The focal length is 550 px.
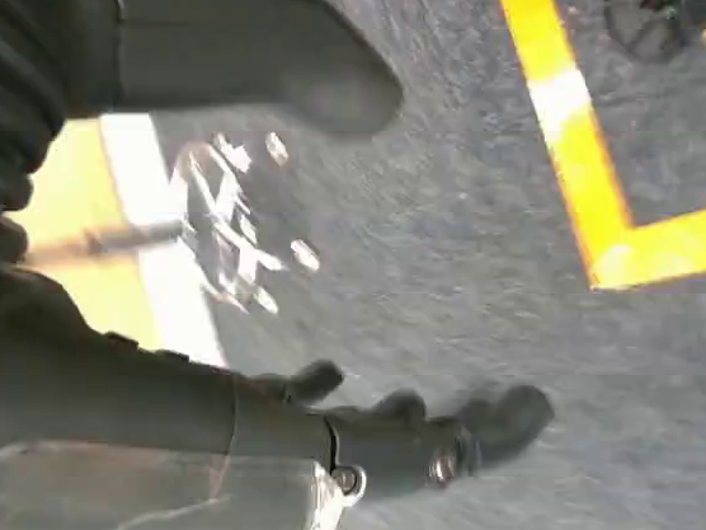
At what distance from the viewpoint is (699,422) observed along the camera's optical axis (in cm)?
50.0

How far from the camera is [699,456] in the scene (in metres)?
0.51

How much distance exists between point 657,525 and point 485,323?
28.6cm

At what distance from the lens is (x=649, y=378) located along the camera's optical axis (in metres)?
0.53

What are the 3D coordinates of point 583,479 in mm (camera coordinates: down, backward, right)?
(247, -611, 265)

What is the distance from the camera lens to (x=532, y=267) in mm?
623

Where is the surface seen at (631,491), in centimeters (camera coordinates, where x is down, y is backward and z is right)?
(24.4, -56.8, 30.1)

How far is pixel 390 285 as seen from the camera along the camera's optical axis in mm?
807

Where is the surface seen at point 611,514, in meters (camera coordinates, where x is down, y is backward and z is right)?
(0.280, -0.593, 0.290)

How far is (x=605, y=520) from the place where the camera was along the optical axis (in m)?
0.60

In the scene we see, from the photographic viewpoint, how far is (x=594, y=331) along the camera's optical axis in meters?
0.57

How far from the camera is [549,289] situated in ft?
2.00

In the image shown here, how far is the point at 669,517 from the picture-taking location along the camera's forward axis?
1.768 feet
